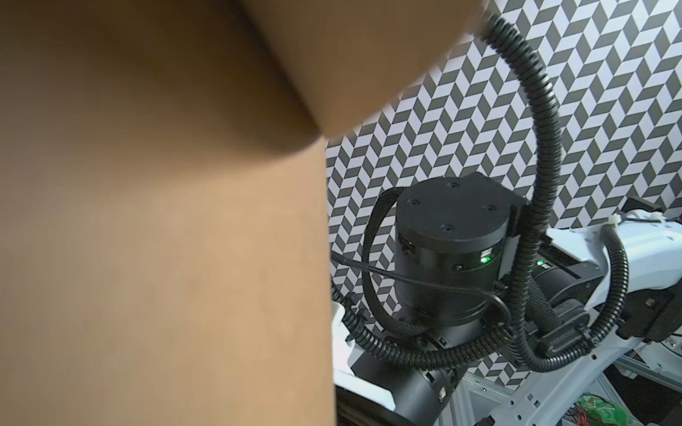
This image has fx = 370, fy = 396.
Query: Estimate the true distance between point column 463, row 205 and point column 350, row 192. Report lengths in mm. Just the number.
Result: 518
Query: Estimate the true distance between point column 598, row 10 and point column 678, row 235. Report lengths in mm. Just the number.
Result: 388
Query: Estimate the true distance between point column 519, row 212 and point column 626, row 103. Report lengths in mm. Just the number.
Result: 565
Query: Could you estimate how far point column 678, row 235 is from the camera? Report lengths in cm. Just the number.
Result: 34.1
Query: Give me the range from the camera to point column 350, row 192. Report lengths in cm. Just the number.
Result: 71.8
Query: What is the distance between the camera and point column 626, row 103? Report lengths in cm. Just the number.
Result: 62.8
